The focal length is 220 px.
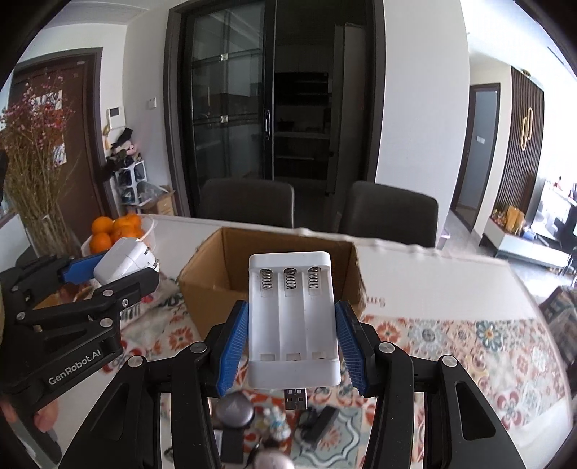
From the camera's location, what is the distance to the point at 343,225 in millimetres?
843

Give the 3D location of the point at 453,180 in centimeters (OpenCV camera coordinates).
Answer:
(111.5, -47.0, 117.9)

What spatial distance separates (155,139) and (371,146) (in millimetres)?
1672

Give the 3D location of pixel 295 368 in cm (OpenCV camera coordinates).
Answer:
(0.2, 5.7, 9.6)

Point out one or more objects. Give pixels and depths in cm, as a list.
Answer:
- white battery charger (294,325): 11.2 cm
- box (213,267): 37.3 cm
- adapter (123,260): 11.9 cm

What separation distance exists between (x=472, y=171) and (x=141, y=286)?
420.0 centimetres

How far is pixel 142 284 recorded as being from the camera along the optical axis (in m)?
0.125

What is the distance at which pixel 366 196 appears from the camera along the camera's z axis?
79.0 centimetres

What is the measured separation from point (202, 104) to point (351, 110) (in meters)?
1.109

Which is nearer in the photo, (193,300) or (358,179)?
(193,300)

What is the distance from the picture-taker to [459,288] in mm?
462

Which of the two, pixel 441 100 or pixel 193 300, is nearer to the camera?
pixel 193 300

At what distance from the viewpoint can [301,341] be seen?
4.24 inches

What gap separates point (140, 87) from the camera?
46.42 inches

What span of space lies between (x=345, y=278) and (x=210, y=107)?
1630mm

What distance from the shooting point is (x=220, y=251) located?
394 mm

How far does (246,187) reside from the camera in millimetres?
744

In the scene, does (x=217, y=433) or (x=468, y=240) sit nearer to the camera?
(x=217, y=433)
